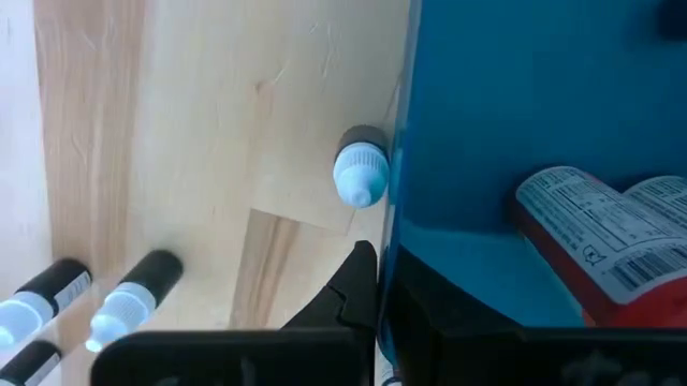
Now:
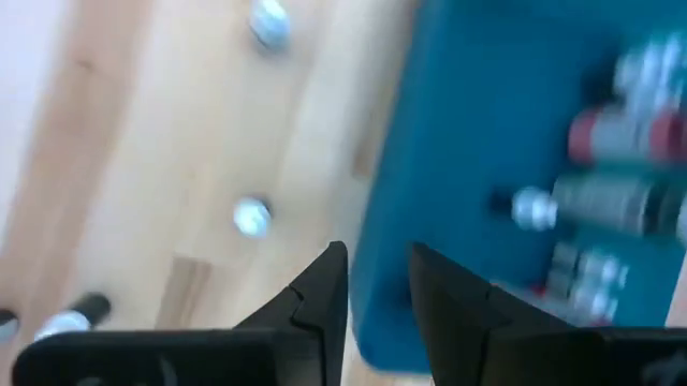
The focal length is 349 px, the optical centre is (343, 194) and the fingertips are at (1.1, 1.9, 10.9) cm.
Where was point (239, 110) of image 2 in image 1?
out of view
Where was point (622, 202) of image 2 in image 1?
out of view
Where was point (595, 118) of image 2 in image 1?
out of view
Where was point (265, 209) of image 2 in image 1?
[377, 151]
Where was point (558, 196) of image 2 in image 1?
out of view
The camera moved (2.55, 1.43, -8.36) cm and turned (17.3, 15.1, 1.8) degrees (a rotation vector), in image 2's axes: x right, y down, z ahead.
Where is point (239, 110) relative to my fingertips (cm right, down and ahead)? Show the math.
Same point in image 1: out of view, so can't triangulate
Depth ≈ 21.0 cm
Right of the camera = (x - centre x) · depth / focal length = (239 - 343) · 21.0 / 349 = -6.3 cm
Down from the camera = (y - centre y) · depth / focal length = (110 - 194) · 21.0 / 349 = -5.1 cm
From the fingertips = (right, down, depth) - fingertips = (-6.3, -5.1, 21.0) - (1.1, 1.9, 10.9) = (-7.4, -7.0, 10.1) cm
Between the fingers? no
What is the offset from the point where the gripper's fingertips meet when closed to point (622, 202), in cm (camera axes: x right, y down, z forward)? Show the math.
Same point in image 1: out of view, so can't triangulate
Depth ≈ 20.5 cm
Right of the camera ≈ 16.6 cm
Down from the camera ≈ 0.4 cm
From the fingertips = (right, down, depth) - fingertips = (16.6, 0.4, 20.5) - (1.1, 1.9, 10.9) = (15.5, -1.5, 9.6) cm
Between the fingers? no
